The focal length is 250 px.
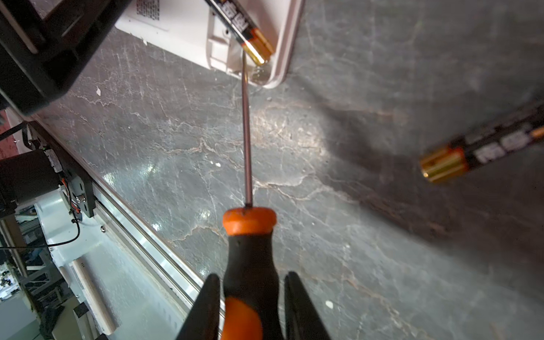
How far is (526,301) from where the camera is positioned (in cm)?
10.0

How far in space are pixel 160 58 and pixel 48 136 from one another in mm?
340

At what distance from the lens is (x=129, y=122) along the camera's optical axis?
0.679 ft

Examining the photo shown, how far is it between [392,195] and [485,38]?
0.190 feet

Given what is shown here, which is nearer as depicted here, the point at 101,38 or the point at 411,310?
the point at 101,38

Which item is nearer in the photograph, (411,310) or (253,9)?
(253,9)

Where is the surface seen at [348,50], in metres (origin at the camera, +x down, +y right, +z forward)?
(-0.044, 0.029, 0.097)

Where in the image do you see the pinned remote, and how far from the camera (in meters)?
(174, 19), 0.115 meters

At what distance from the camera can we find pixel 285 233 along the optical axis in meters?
0.152

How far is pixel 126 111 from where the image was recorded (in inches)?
8.01

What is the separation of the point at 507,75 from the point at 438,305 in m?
0.088

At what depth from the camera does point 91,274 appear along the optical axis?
47.3 cm

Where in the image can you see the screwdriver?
(251, 238)

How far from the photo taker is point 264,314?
0.075 m

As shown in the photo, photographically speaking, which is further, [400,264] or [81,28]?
[400,264]

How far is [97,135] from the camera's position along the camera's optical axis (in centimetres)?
25.6

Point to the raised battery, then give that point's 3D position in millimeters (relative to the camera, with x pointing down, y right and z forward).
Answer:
(231, 13), at (-60, -17, 97)

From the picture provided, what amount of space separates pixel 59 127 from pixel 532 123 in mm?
442

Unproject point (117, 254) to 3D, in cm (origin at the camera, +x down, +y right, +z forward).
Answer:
(11.0, -21.8, 34.0)

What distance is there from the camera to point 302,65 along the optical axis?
10.8 centimetres
